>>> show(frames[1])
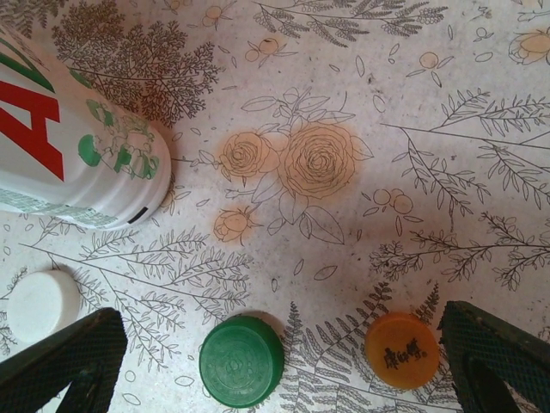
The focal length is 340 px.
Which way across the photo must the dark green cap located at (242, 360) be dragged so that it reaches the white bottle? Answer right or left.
left
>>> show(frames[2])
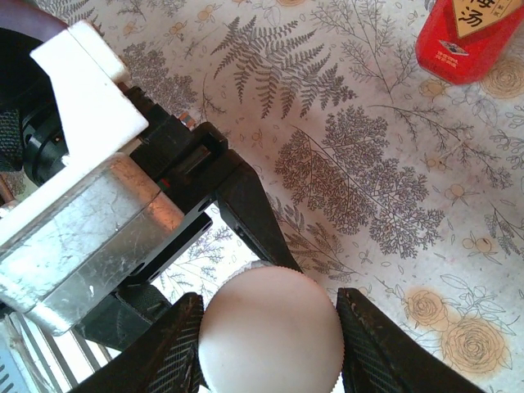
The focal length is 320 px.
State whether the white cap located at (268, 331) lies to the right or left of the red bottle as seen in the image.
left
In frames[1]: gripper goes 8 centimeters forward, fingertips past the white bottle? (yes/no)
Yes.
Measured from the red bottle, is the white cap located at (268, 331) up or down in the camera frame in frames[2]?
down
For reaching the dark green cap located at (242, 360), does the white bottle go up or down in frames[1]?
down
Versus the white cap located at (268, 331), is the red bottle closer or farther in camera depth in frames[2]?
farther
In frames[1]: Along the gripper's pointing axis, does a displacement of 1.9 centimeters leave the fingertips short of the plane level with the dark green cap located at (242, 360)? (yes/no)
Yes.
